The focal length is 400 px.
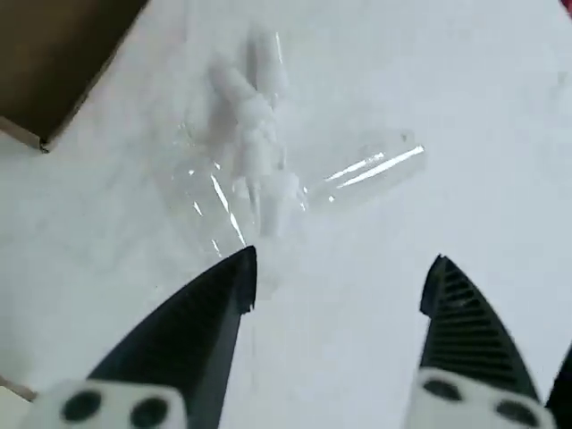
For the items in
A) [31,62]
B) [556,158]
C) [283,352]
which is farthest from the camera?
[556,158]

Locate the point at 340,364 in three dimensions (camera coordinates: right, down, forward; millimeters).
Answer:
(35, 114, 308)

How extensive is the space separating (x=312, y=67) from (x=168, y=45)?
0.320 feet

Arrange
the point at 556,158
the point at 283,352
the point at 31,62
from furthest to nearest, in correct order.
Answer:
the point at 556,158 > the point at 283,352 > the point at 31,62

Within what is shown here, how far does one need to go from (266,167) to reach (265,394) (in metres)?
0.16

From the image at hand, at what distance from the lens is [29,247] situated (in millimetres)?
222

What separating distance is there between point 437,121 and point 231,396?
0.26 metres

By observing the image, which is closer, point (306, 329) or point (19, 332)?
point (19, 332)

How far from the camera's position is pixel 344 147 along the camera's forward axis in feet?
0.98

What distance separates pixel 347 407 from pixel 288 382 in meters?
0.06

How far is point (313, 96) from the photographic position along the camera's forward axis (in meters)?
0.29

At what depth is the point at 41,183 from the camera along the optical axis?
0.22 meters

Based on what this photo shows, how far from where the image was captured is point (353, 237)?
0.31 metres

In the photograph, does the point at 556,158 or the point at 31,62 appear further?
the point at 556,158

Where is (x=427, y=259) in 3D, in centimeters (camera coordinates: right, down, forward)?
(11.1, 3.7, 33.7)

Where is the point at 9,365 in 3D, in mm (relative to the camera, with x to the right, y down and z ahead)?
(-157, 83, 221)

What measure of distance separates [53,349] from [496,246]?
35.3 cm

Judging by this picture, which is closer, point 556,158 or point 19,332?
point 19,332

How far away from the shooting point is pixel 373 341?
31.9cm

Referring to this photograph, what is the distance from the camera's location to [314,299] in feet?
0.97

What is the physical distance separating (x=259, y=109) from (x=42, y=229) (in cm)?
14.8

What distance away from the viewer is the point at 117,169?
0.24m

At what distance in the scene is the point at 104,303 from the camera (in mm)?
239
